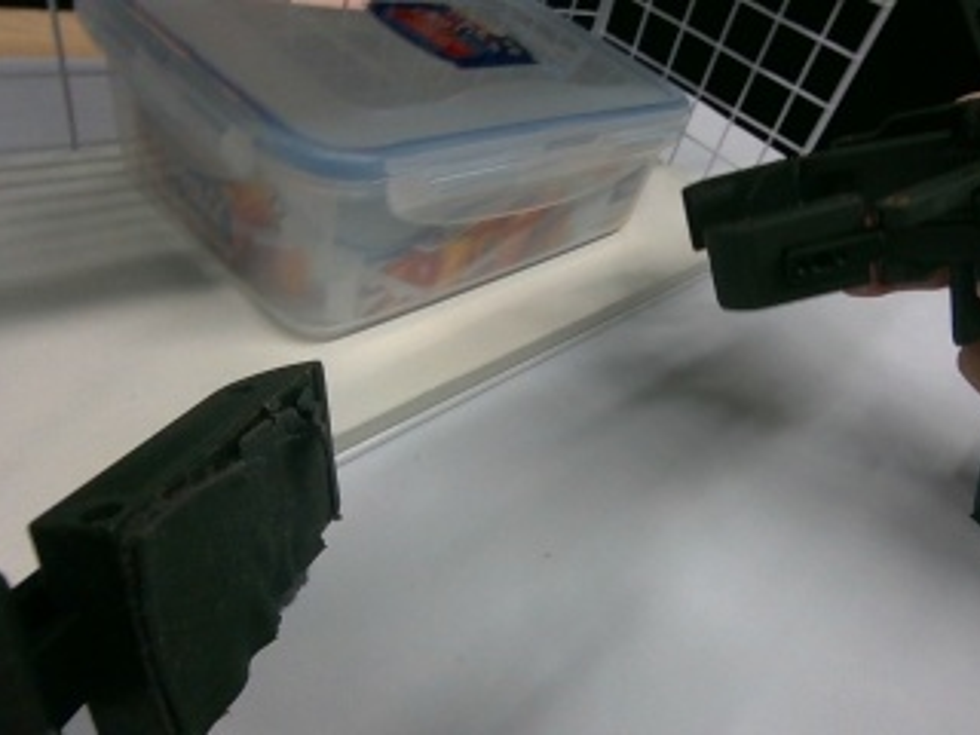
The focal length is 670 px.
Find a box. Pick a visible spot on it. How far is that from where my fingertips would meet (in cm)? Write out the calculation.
Where the fingertips would meet: at (650, 412), depth ≈ 11.4 cm
Box: at (393, 145), depth ≈ 17.6 cm
Ahead = object depth - fingertip depth = 17.6 - 11.4 = 6.2 cm
Right of the fingertips ≈ -6.3 cm
Down from the fingertips ≈ -6.6 cm
Distance = √(ahead² + right² + down²) = √(6.2² + (-6.3)² + (-6.6)²) = 11.0 cm
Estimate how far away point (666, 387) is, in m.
0.275
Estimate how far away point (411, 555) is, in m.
0.184
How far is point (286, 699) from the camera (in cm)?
14.8
